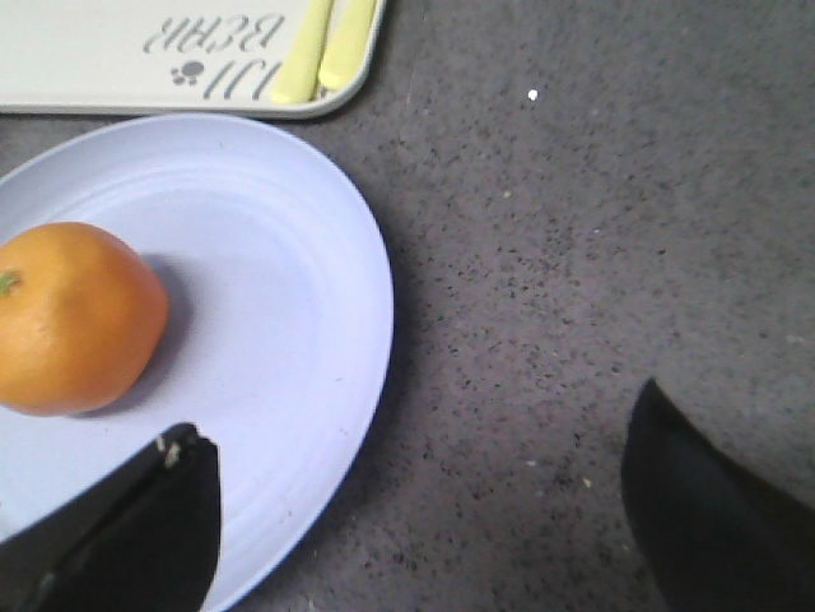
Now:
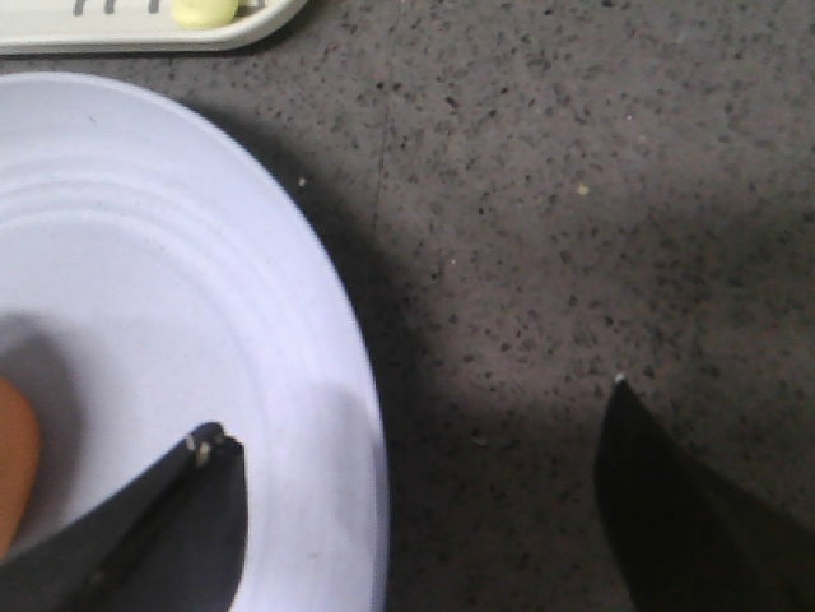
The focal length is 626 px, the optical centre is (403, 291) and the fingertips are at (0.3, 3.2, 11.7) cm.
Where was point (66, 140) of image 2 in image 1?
[198, 157]
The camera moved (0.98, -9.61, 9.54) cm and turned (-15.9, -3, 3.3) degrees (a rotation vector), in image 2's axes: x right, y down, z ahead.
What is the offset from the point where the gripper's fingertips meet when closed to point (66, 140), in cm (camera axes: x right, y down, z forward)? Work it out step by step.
Same point in image 1: (198, 157)
Lens distortion: small
With the camera's turn undone = (198, 157) rotated by (15.9, 3, -3.3) degrees = (202, -24)
Disparity in y = -24 - 140 = -164 px
Pixels from centre = -24 - 291 = -315 px
Depth = (focal length · move down - pixels from centre · move ahead) / disparity = (626 · (-9.61) - (-315) · 9.54) / (-164) = (-6015.86 - (-3005.1)) / (-164) = -3010.76 / (-164) = 18.4 cm
Right of the camera = (x - centre x) · depth / focal length = (66 - 403) · 18.4 / 626 = -9.9 cm
Down from the camera = (y - centre y) · depth / focal length = (140 - 291) · 18.4 / 626 = -4.4 cm
Offset = (right, down, depth) - fingertips = (-9.9, -4.4, 18.4) - (0.3, 3.2, 11.7) = (-10.2, -7.6, 6.7) cm
Between the fingers? no
